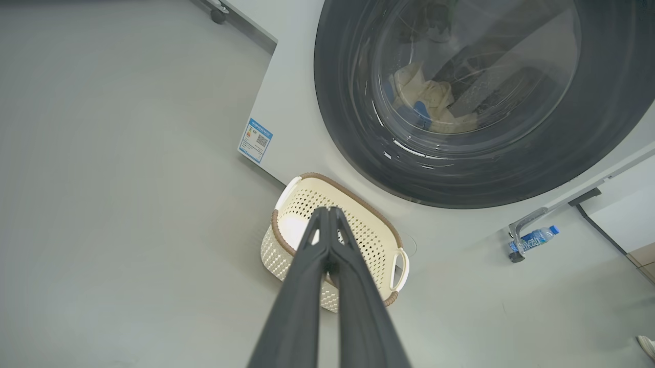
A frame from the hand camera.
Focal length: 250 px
The spot at x=100, y=101 and the spot at x=139, y=199: which one is nearer to the camera?
The spot at x=139, y=199.
Determine whether the spot at x=301, y=32 is positioned farther from the camera than the spot at x=583, y=129. True or false?
True.
how far between the spot at x=145, y=302 and the spot at x=100, y=101
Measure in millimetres. Roughly is fine.
Approximately 505 mm.
Along the viewing direction, how far away is the spot at x=574, y=331 (millimetres)? Roughly is fine.
Approximately 1035 mm.
From where this photo was taken, how far away is the spot at x=145, y=302 (millimetres)? Roughly is fine.
Approximately 402 mm.
how far away is the spot at x=301, y=32 from the spot at x=583, y=129
Measure in millimetres. Roughly is fine.
Approximately 484 mm.
The spot at x=194, y=122: less than 2000 mm from camera? True or false?
True.
